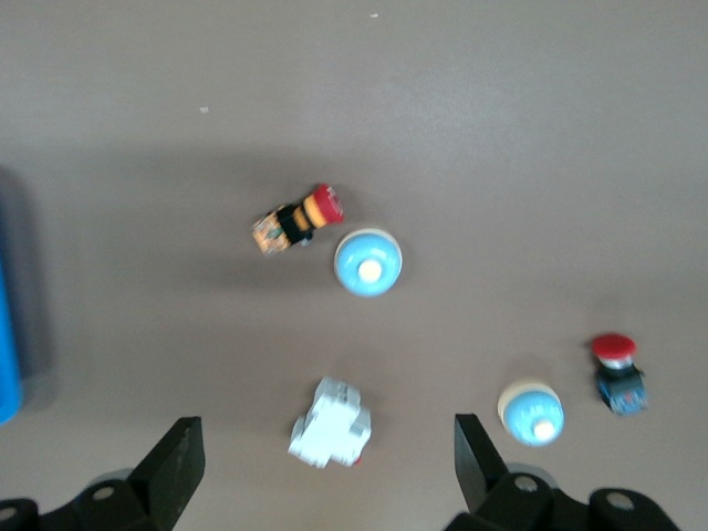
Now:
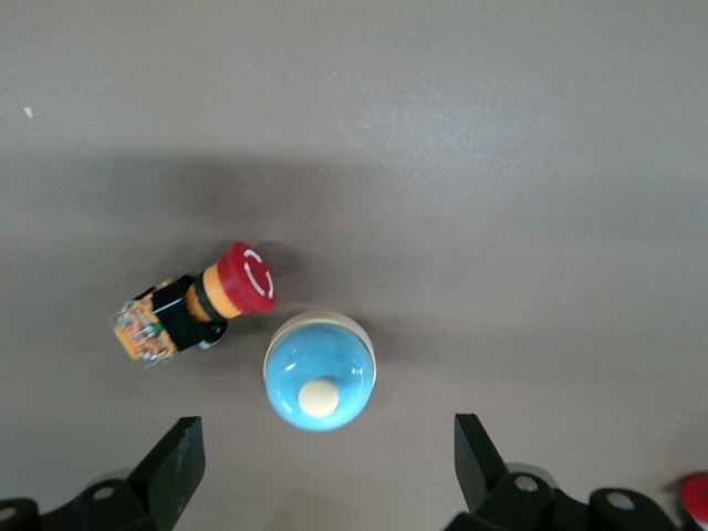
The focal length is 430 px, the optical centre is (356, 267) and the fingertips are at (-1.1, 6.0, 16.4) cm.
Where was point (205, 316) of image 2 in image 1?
[304, 227]
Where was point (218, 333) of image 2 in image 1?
[312, 234]
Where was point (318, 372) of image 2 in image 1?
[369, 257]
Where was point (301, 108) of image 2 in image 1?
[358, 105]
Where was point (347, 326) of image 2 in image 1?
[385, 235]
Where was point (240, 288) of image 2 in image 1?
[325, 208]
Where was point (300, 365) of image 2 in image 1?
[358, 254]
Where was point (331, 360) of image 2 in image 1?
[376, 251]
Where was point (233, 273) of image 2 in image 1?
[322, 200]
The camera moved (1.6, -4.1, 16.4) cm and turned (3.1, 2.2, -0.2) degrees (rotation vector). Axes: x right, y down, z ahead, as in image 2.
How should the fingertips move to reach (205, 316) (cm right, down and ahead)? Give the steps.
Match in image 1: (304, 227)
Lens distortion: small
Without the rotation = (304, 227) rotated by (-3.1, -2.2, 0.2) degrees = (287, 250)
Parallax in x = 287 − 205 = 82 px
Pixels from centre = 287 − 356 = -69 px
Depth = (focal length × move right − pixels from centre × move ahead) / parallax = (430 × 1.6 − (-69) × 16.4) / 82 = (688 − (-1131.6)) / 82 = 1819.6 / 82 = 22.2 cm
Right of the camera = (x − centre x) × depth / focal length = (205 − 356) × 22.2 / 430 = -7.8 cm
Down from the camera = (y − centre y) × depth / focal length = (316 − 267) × 22.2 / 430 = 2.5 cm
From the fingertips = (right, down, depth) − fingertips = (-7.8, 2.5, 22.2) − (-1.1, 6.0, 16.4) = (-6.7, -3.5, 5.8) cm
Between the fingers? no
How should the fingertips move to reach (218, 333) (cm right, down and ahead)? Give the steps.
Match in image 1: (312, 234)
Lens distortion: small
Without the rotation = (312, 234) rotated by (-3.1, -2.2, 0.2) degrees = (295, 257)
Parallax in x = 295 − 218 = 77 px
Pixels from centre = 295 − 356 = -61 px
Depth = (focal length × move right − pixels from centre × move ahead) / parallax = (430 × 1.6 − (-61) × 16.4) / 77 = (688 − (-1000.4)) / 77 = 1688.4 / 77 = 21.9 cm
Right of the camera = (x − centre x) × depth / focal length = (218 − 356) × 21.9 / 430 = -7.0 cm
Down from the camera = (y − centre y) × depth / focal length = (333 − 267) × 21.9 / 430 = 3.4 cm
From the fingertips = (right, down, depth) − fingertips = (-7.0, 3.4, 21.9) − (-1.1, 6.0, 16.4) = (-5.9, -2.6, 5.5) cm
Between the fingers? no
